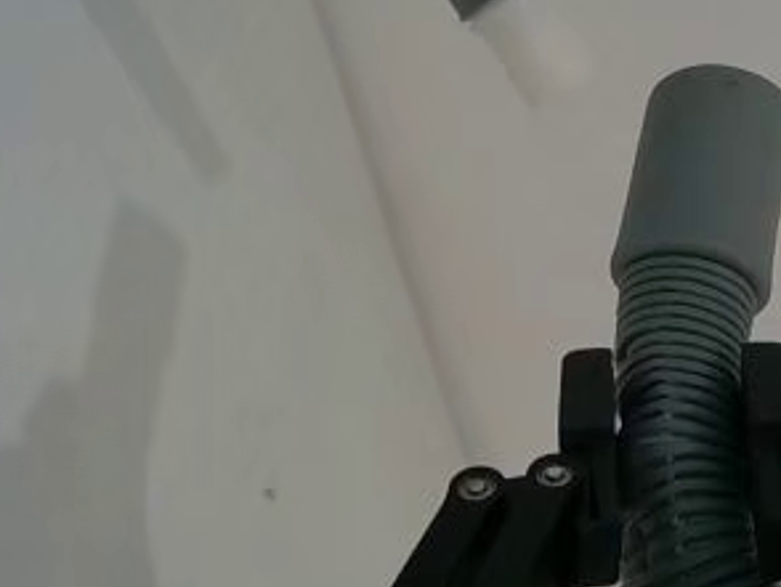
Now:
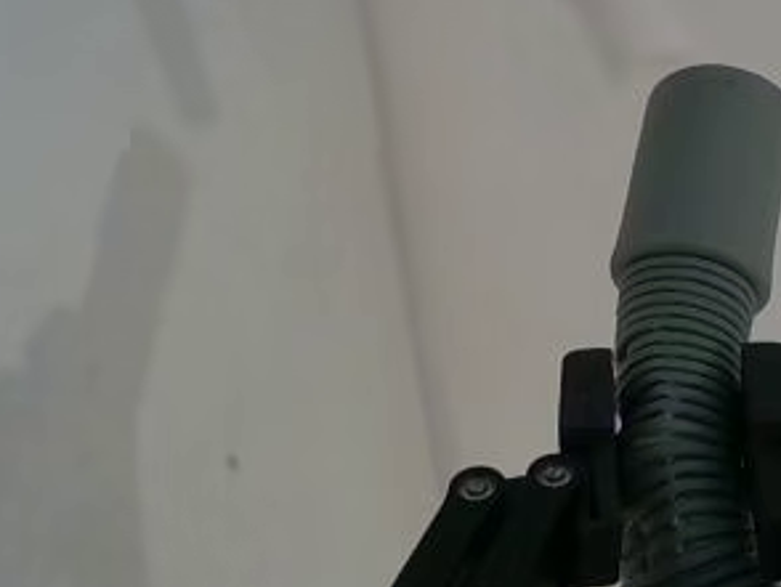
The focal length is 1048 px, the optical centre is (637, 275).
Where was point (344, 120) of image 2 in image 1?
[335, 160]
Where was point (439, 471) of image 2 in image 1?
hidden
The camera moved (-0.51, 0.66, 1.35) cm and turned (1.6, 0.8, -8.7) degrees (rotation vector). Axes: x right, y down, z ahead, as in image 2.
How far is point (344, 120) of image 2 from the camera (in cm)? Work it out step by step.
Same point in image 1: (335, 160)
Lens distortion: small
With the camera's turn undone = (335, 160) rotated by (-1.6, -0.8, 8.7) degrees = (339, 144)
Shift in y = 144 - 120 = 24 px
Pixels from centre = 144 - 275 = -131 px
Depth = (focal length × move down - pixels from centre × move ahead) / shift = (1048 × 0.66 - (-131) × 1.35) / 24 = (691.68 - (-176.85)) / 24 = 868.53 / 24 = 36.2 cm
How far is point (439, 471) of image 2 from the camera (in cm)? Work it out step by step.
Same point in image 1: hidden, so can't triangulate
Depth ≈ 37.0 cm
